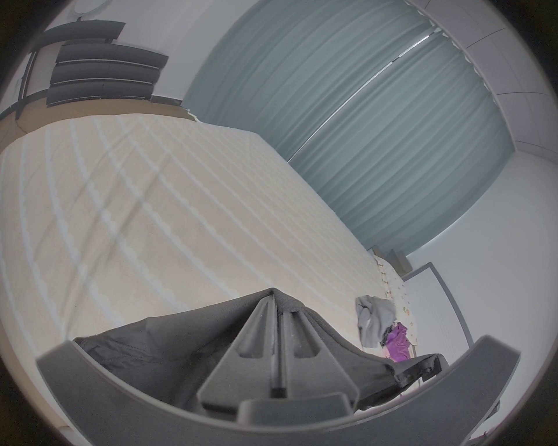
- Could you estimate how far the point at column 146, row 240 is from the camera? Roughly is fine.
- Close to 19 centimetres.
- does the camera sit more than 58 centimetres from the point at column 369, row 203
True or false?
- True.
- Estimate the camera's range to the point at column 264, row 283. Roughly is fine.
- The point at column 264, row 283 sits about 31 centimetres away.
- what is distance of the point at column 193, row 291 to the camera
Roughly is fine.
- The camera is 21 centimetres from the point at column 193, row 291.
